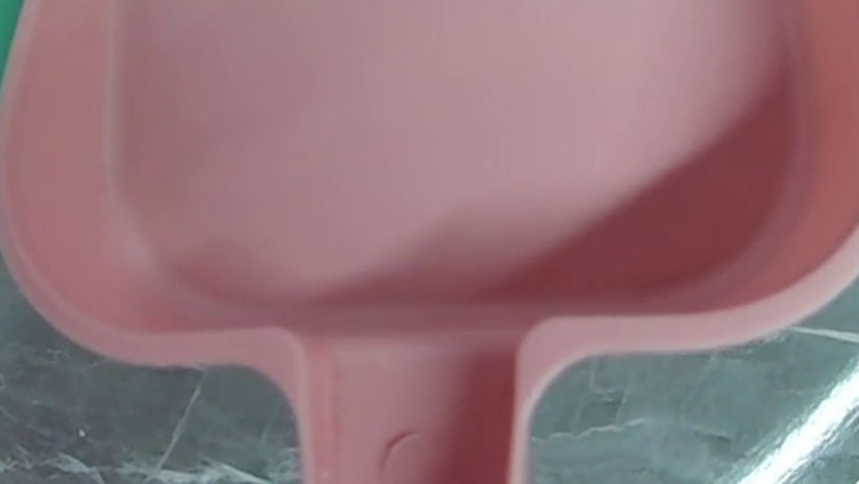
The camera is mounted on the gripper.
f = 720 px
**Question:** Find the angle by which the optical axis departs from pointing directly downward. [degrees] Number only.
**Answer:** 10

